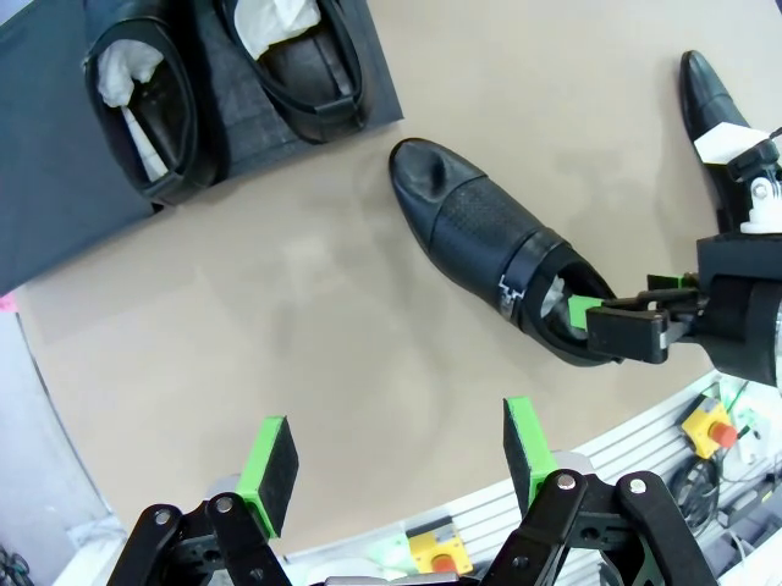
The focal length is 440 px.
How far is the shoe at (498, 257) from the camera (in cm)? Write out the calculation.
Physical size: about 8.7 cm
Opposite edges: (470, 291), (534, 216)
Size in pixels = sqrt((534 - 470)^2 + (291 - 216)^2) = 99 px
Depth = focal length * physical size / size in pixels = 440 * 8.7 / 99 = 38.7 cm
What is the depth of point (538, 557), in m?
0.073
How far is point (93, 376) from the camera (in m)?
0.400
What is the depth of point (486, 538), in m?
0.622
